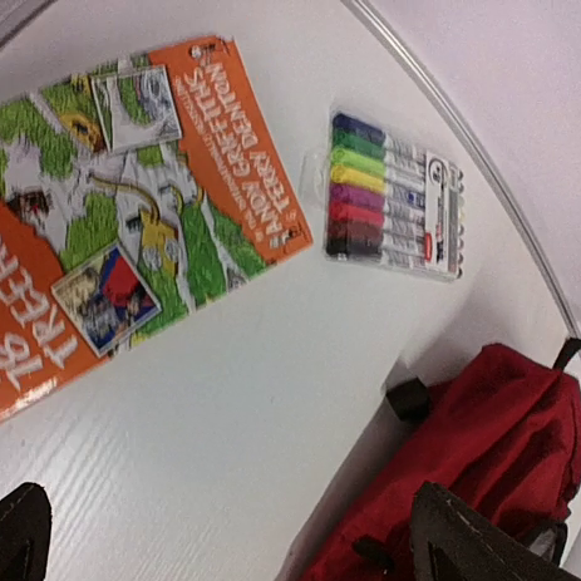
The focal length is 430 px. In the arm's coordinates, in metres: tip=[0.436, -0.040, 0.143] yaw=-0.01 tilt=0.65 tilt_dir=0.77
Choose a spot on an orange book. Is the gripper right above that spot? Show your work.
Orange book: at (84, 226)
Going straight down, the gripper lands at: (113, 390)
Error right in the image ≈ -0.018 m
Error up in the image ≈ 0.082 m
Image right, in the arm's axes = (cos(yaw), sin(yaw)) = (cos(-0.01), sin(-0.01)) = (1.000, -0.010)
Image up, in the arm's axes = (-sin(yaw), cos(yaw)) = (0.010, 1.000)
Move = error right × image right + error up × image up = -0.018 × (1.000, -0.010) + 0.082 × (0.010, 1.000) = (-0.017, 0.082) m
New position = tip + move = (0.436, -0.040) + (-0.017, 0.082) = (0.419, 0.042) m
Distance to move = √((-0.017)² + 0.082²) = 0.084 m
Lined up (within 0.02 m)? 0.084 ≥ 0.02, so no
